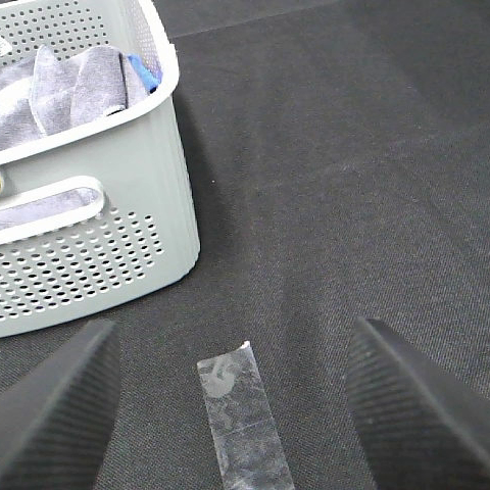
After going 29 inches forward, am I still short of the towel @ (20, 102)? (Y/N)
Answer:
N.
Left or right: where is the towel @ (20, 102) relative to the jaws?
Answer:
left
